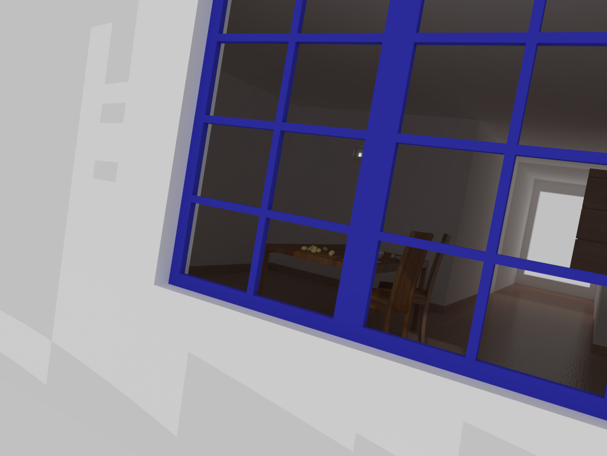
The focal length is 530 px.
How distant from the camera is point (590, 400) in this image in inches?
58.0

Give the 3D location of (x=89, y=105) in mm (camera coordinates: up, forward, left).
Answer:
(560, 2418, 983)

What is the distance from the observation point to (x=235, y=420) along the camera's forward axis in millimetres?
1963

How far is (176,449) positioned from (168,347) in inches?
15.7

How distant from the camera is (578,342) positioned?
636 centimetres

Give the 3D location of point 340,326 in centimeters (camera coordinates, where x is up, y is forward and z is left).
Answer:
(-35, 186, -13)

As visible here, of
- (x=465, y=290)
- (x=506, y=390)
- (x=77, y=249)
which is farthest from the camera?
(x=465, y=290)

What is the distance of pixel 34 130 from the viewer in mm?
2614

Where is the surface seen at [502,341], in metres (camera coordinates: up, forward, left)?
(-1.23, 5.71, -2.17)

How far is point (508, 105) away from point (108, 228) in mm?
4673

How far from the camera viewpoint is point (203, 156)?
2223 mm

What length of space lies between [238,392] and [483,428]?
2.88 ft

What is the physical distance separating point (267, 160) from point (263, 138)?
339 millimetres

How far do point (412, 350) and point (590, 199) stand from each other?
485 cm

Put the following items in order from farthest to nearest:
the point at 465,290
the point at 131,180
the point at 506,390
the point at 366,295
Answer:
the point at 465,290 → the point at 131,180 → the point at 366,295 → the point at 506,390

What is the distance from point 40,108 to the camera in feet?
8.51

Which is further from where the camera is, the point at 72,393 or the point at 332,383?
the point at 72,393

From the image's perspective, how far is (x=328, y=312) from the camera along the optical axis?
563 cm

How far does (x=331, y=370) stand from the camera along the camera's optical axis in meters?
1.77

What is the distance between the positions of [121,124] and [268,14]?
2137 millimetres

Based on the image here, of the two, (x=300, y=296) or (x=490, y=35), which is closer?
(x=490, y=35)

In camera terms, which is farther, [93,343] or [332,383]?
[93,343]

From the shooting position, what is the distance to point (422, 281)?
5.42 meters
